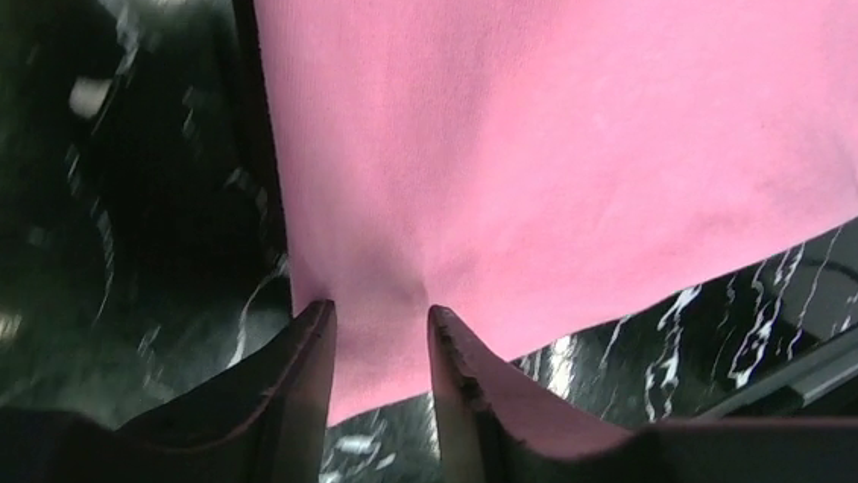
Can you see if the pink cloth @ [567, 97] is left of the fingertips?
No.
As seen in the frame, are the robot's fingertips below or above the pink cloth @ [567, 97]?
Below.
